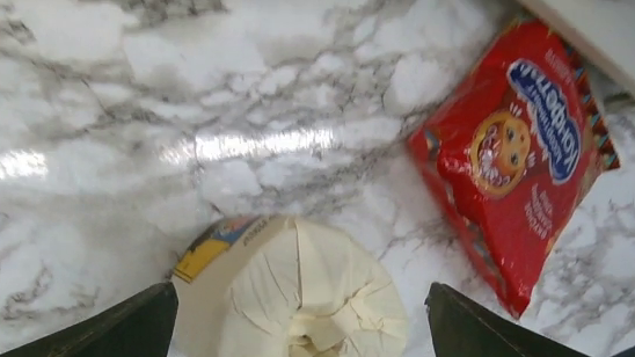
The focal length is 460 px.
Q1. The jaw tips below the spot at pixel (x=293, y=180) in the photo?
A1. Yes.

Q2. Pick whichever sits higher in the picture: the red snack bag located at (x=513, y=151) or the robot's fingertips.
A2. In the picture, the red snack bag located at (x=513, y=151) appears higher than the robot's fingertips.

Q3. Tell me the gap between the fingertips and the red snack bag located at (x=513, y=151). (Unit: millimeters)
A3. Distance is 282 millimeters.

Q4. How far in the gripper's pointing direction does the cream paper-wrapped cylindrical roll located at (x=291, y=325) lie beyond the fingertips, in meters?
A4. Looks like 0.04 meters.

